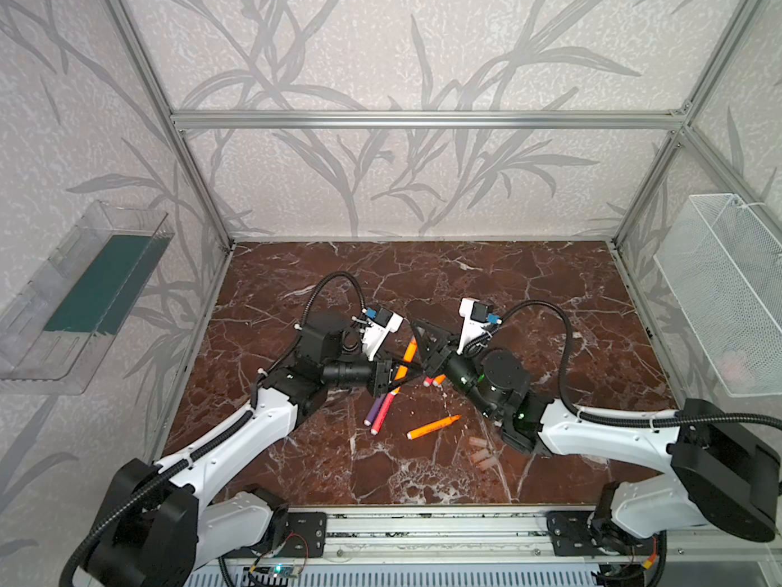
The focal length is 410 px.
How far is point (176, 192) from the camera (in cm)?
102.6
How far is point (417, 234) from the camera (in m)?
1.276
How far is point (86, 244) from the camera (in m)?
0.742
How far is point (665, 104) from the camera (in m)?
0.963
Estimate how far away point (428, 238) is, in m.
1.272
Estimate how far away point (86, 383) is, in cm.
59.1
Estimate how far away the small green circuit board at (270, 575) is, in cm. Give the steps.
Real size ≈ 9.5 cm
Endpoints: (241, 575), (298, 575)
Size in pixels = 298 − 241 = 57 px
Depth = focal length × real size ÷ size in pixels = 410 × 9.5 ÷ 57 = 68.3 cm
